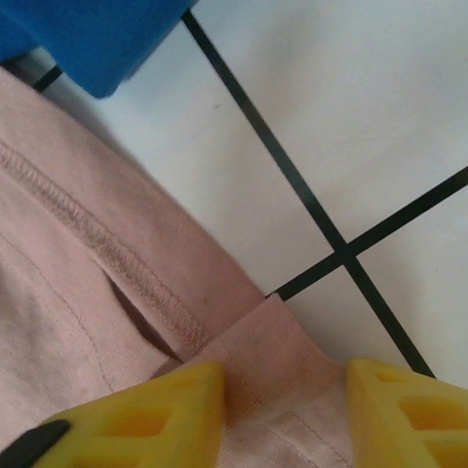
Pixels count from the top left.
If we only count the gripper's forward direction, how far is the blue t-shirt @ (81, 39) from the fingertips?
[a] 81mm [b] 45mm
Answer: [b] 45mm
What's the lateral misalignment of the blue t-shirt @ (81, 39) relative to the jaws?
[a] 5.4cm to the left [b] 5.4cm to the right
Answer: [a] 5.4cm to the left
